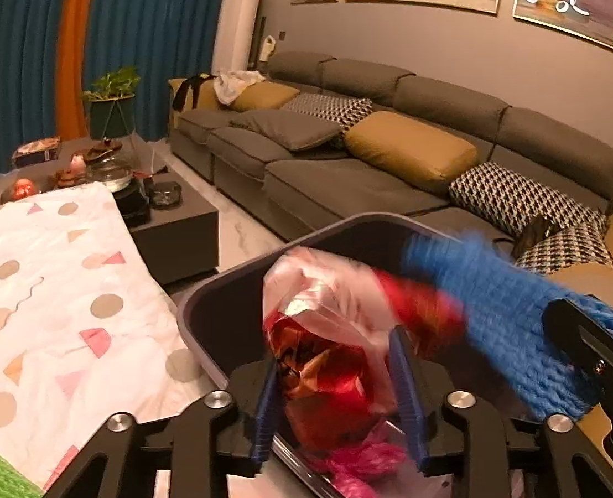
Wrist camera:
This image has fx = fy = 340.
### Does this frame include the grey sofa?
yes

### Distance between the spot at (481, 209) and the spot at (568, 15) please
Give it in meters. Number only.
1.21

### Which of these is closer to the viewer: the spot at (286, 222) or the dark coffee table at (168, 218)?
dark coffee table at (168, 218)

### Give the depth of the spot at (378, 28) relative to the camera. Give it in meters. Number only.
1.88

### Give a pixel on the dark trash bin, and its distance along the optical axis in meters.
(212, 315), 0.23 meters

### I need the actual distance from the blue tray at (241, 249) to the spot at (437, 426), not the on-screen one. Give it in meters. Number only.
no blue tray in this image

